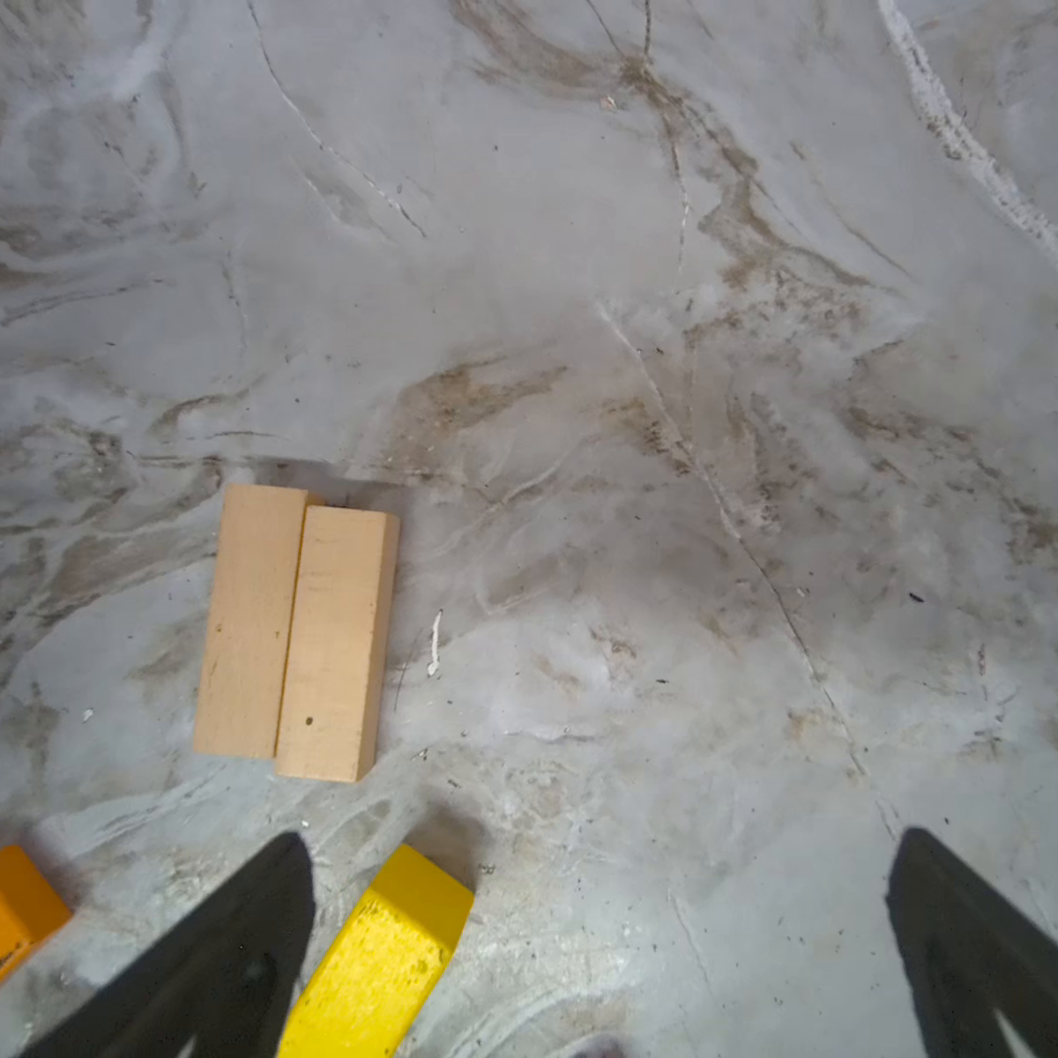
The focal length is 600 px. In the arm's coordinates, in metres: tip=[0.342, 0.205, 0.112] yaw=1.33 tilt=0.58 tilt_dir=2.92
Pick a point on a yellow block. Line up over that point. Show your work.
Yellow block: at (390, 953)
Where the gripper would land: (601, 734)
Error right in the image ≈ -0.056 m
Error up in the image ≈ -0.047 m
Image right, in the arm's axes = (cos(yaw), sin(yaw)) = (cos(1.33), sin(1.33)) = (0.238, 0.971)
Image up, in the arm's axes = (-sin(yaw), cos(yaw)) = (-0.971, 0.238)
Move = error right × image right + error up × image up = -0.056 × (0.238, 0.971) + (-0.047) × (-0.971, 0.238) = (0.032, -0.066) m
New position = tip + move = (0.342, 0.205) + (0.032, -0.066) = (0.374, 0.139) m
Length of the move = √(0.032² + (-0.066)²) = 0.073 m
Lined up before moving (within 0.02 m)? 0.073 ≥ 0.02, so no
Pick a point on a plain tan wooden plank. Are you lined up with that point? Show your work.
Plain tan wooden plank: at (348, 553)
Where the gripper would land: (601, 734)
Error right in the image ≈ -0.076 m
Error up in the image ≈ 0.053 m
Image right, in the arm's axes = (cos(yaw), sin(yaw)) = (cos(1.33), sin(1.33)) = (0.238, 0.971)
Image up, in the arm's axes = (-sin(yaw), cos(yaw)) = (-0.971, 0.238)
Move = error right × image right + error up × image up = -0.076 × (0.238, 0.971) + 0.053 × (-0.971, 0.238) = (-0.070, -0.061) m
New position = tip + move = (0.342, 0.205) + (-0.070, -0.061) = (0.272, 0.144) m
Length of the move = √((-0.070)² + (-0.061)²) = 0.093 m
Lined up (within 0.02 m)? 0.093 ≥ 0.02, so no
